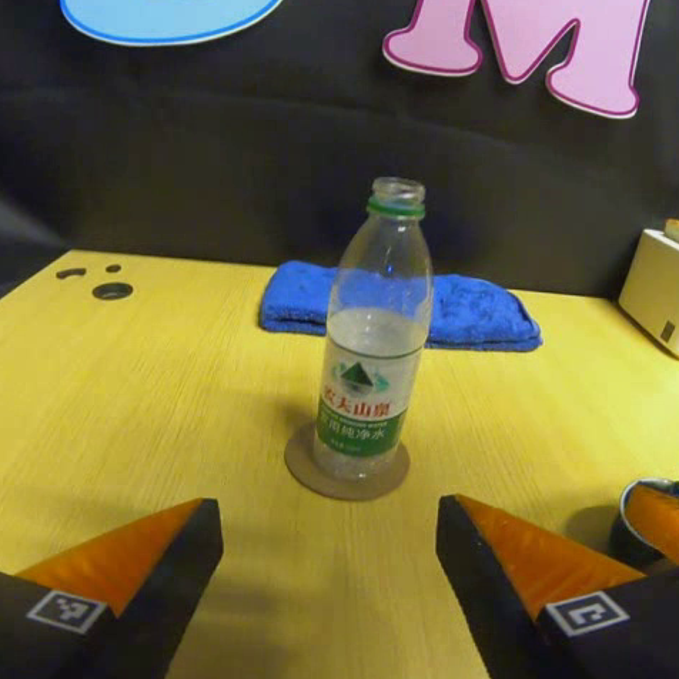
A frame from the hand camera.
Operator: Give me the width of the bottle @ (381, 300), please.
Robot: 0.059 meters
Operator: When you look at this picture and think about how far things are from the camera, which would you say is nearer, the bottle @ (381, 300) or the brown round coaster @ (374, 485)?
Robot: the bottle
